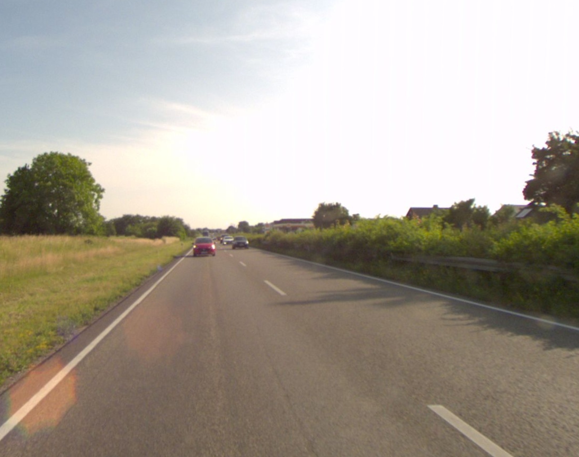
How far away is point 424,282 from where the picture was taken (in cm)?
1450

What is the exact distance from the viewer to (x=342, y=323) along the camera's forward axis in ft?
29.7

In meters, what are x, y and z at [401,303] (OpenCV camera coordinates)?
(2.40, 1.74, 11.71)

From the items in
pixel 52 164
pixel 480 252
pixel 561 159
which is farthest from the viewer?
pixel 52 164

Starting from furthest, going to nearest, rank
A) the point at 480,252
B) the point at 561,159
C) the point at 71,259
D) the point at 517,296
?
the point at 561,159
the point at 71,259
the point at 480,252
the point at 517,296

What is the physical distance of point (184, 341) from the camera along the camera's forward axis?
740 centimetres

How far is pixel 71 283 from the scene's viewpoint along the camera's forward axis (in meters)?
17.2

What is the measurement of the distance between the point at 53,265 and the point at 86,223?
1497 inches

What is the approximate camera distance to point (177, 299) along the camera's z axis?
12.3 metres

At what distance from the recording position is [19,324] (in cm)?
852

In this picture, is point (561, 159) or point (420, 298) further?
point (561, 159)

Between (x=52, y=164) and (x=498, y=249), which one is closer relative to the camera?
(x=498, y=249)

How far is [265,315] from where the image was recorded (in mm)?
9805

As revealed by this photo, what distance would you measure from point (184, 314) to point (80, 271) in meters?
13.8

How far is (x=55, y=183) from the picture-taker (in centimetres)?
4960

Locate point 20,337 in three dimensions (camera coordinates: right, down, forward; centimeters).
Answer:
(-470, 188, 761)

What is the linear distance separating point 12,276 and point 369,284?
12627 millimetres

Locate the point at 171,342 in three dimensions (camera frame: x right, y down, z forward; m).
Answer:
(-1.93, 1.82, 7.37)

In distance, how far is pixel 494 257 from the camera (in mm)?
12179

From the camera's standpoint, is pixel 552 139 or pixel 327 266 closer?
pixel 327 266

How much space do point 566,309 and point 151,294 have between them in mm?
9635

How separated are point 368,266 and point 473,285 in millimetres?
8347

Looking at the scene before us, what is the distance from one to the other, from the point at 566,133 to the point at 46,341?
1612 inches
